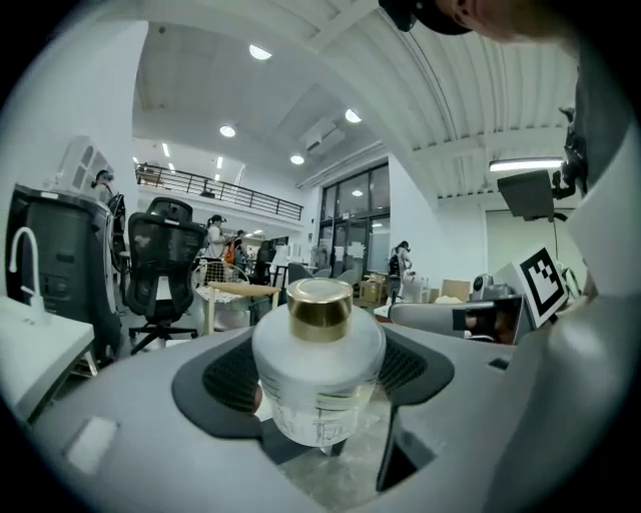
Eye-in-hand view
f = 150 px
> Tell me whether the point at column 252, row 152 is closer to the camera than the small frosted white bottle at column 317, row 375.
no
